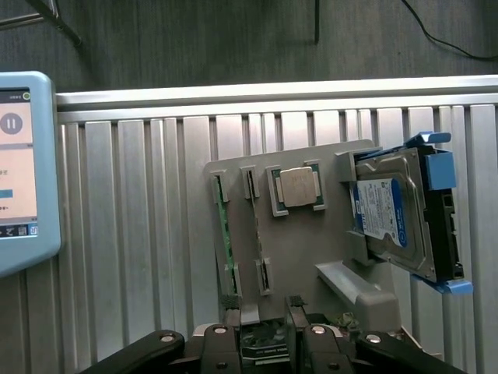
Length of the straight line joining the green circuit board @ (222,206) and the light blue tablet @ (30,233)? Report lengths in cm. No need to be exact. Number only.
21

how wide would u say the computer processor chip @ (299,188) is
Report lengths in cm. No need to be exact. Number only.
4

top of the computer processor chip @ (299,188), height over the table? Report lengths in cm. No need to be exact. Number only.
2

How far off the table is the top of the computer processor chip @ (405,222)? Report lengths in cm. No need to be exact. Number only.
16

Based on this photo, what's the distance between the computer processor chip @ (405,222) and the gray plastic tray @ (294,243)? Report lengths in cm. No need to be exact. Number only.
14

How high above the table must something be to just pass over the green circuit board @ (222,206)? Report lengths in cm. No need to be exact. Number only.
3

